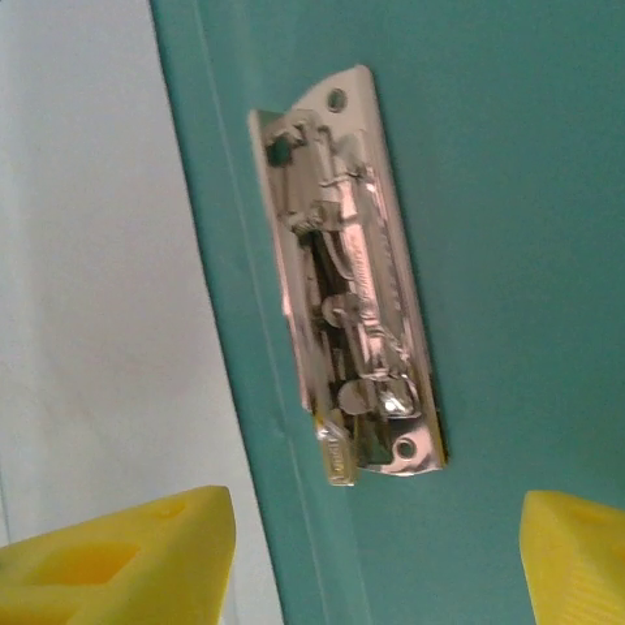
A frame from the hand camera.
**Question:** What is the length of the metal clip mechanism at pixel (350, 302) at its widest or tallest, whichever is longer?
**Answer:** It measures roughly 9.7 centimeters.

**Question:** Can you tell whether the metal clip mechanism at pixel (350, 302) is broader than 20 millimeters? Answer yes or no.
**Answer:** Yes

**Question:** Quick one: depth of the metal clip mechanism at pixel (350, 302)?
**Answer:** 12.3 centimeters.

